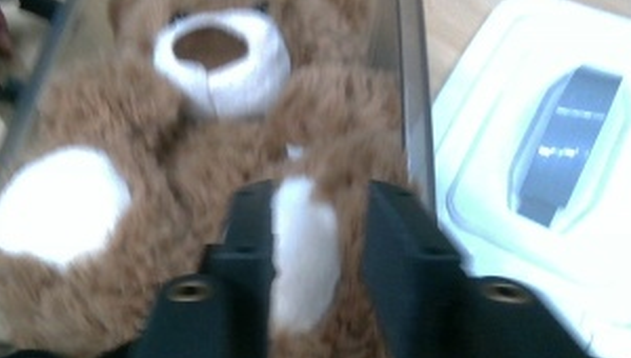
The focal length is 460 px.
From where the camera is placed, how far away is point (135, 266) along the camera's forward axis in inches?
5.82

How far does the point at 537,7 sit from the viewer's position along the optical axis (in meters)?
0.368

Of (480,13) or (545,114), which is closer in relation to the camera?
(545,114)

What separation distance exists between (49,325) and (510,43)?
0.345 m

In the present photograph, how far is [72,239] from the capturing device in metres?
0.146

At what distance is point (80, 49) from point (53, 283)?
0.396ft

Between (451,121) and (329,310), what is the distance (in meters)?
0.225

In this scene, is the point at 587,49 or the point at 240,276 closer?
the point at 240,276

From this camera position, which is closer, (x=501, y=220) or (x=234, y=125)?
(x=234, y=125)

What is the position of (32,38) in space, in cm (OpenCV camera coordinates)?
(-24.5, -12.2, 38.0)

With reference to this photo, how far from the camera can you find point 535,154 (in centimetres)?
27.2

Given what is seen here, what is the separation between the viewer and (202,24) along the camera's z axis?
0.658 feet

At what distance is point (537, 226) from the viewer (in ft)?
0.932

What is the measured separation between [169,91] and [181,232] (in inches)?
2.22

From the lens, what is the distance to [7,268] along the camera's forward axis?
14.4cm

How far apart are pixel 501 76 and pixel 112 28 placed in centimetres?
25.9

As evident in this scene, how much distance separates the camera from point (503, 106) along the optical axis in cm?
32.6

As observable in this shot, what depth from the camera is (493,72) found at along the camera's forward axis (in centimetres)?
34.0

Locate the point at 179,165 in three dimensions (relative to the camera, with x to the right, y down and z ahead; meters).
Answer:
(-0.055, -0.005, 0.180)

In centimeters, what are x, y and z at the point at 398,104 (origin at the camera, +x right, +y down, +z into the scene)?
(3.0, -2.8, 17.5)

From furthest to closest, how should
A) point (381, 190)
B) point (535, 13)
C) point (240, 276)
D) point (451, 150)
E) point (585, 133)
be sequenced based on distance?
point (535, 13)
point (451, 150)
point (585, 133)
point (381, 190)
point (240, 276)

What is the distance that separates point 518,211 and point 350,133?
0.547ft

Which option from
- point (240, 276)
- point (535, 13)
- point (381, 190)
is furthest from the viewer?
point (535, 13)
